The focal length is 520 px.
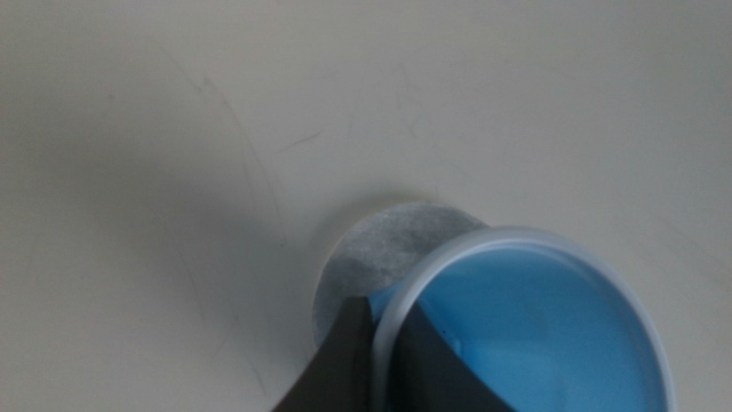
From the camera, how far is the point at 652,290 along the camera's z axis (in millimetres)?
230

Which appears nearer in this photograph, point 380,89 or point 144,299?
point 144,299

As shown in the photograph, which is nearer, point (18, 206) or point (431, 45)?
point (18, 206)

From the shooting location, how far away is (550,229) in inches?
8.78

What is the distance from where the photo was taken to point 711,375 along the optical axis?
0.228 metres

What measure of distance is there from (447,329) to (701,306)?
0.448 feet

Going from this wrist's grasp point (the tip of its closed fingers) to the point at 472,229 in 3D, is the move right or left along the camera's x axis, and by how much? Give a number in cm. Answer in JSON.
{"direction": "right", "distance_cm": 3.8}

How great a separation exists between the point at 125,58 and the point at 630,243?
0.223 meters

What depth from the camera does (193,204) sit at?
0.188 m

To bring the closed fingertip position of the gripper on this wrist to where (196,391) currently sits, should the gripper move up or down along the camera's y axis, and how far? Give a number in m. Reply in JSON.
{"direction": "down", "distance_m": 0.032}

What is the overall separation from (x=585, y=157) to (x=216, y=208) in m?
0.163

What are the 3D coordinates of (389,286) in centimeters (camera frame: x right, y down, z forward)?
(0.9, 3.0, 19.1)

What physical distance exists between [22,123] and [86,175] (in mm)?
27

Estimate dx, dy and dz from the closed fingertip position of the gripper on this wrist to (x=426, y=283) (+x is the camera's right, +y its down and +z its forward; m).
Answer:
(0.016, -0.006, 0.049)

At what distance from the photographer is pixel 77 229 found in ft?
0.579

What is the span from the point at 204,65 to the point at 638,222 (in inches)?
7.87

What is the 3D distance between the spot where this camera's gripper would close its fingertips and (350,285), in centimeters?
7.3

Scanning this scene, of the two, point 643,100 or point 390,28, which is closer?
point 390,28

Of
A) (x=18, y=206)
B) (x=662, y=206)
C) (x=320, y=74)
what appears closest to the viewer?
(x=18, y=206)

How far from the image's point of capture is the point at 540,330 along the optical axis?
0.526 ft

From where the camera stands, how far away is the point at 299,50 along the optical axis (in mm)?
211

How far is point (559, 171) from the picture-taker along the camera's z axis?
9.13 inches

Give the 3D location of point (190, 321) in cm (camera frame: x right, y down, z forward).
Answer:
(-6.1, 4.0, 18.1)

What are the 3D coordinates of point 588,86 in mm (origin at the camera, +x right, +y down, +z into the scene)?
(106, -57, 247)

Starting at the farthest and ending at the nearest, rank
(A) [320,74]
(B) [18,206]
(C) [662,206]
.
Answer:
(C) [662,206]
(A) [320,74]
(B) [18,206]

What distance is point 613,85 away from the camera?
0.252m

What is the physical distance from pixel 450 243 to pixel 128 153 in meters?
0.118
